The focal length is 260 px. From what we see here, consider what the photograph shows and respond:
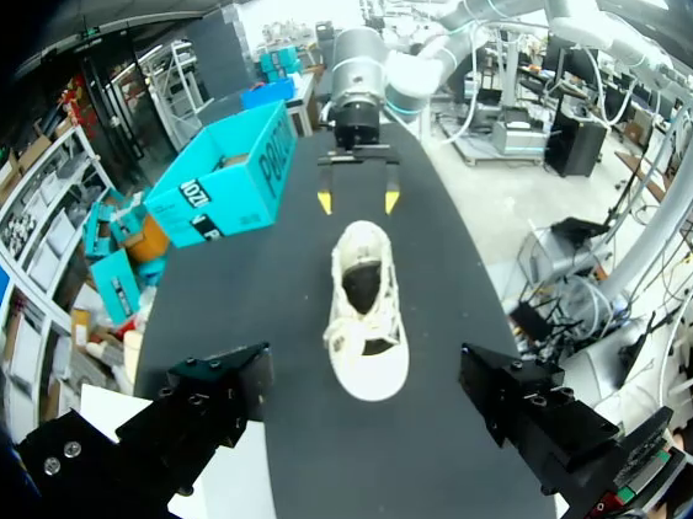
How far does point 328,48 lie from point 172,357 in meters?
2.328

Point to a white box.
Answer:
(240, 502)

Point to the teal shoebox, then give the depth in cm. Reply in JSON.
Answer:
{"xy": [229, 177], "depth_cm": 42.9}

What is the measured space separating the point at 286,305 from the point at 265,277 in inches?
3.10

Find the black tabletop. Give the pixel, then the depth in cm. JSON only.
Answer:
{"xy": [437, 287], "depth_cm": 37.7}

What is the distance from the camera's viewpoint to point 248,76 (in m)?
1.315

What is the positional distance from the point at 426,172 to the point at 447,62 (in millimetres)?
285

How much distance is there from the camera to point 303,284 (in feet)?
1.400

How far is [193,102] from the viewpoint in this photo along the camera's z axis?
9.571 ft

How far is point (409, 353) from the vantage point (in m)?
0.323

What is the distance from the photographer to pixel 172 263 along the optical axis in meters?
0.534

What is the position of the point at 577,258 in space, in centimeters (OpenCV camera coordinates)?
(96.2, -0.4, 76.9)

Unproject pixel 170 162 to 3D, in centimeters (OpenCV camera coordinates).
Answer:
(-290.7, -155.7, 332.1)

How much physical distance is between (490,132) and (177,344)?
2.579m

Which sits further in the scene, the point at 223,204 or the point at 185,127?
the point at 185,127

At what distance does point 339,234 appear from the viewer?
48.2cm

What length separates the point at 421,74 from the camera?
1.250ft

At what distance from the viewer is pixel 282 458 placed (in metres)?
0.259

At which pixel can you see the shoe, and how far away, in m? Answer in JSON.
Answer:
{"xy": [363, 314], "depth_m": 0.308}

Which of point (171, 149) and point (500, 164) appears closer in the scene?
point (500, 164)

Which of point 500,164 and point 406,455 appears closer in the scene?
point 406,455
